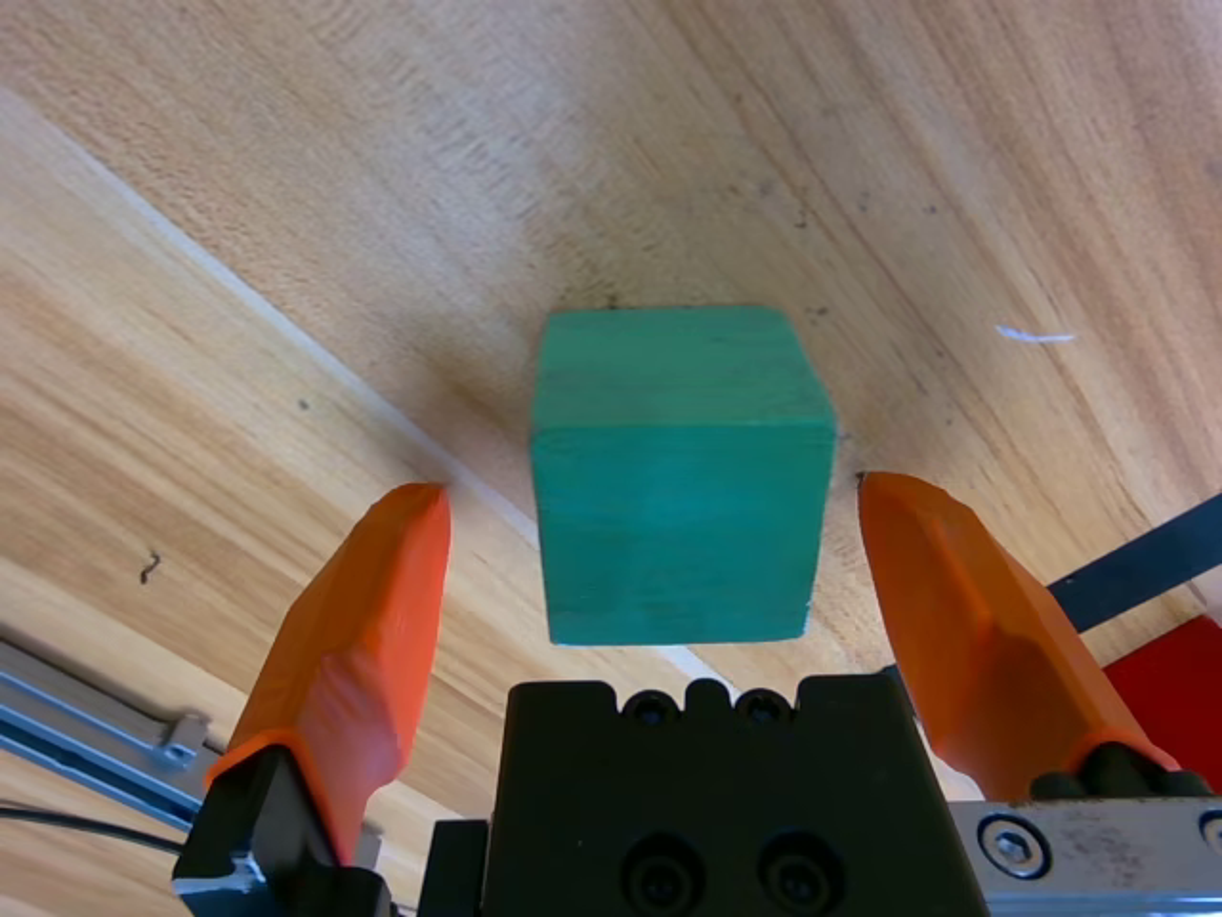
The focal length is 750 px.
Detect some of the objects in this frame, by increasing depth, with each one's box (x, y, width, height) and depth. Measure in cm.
red object: [208, 485, 243, 379]; 9.5 cm
green wooden block: [531, 306, 305, 340]; 9.8 cm
black flat strip: [1048, 495, 174, 137]; 15.9 cm
red object: [1106, 617, 116, 174]; 16.7 cm
metal rail: [0, 640, 380, 227]; 17.1 cm

